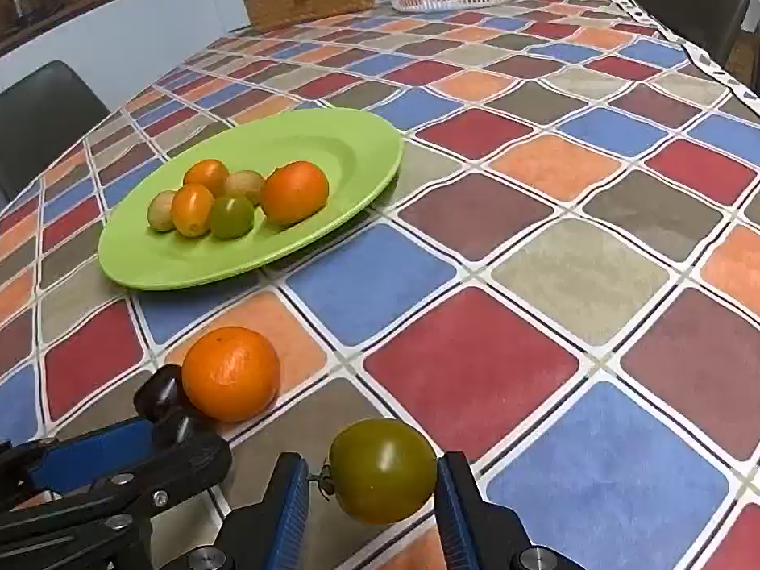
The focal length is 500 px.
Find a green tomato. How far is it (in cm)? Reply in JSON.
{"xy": [382, 471], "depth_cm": 11.0}
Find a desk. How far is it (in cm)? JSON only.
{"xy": [606, 487], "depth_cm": 15.0}
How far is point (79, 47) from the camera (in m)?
1.085
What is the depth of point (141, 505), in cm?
12.1
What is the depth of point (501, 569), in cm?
7.6
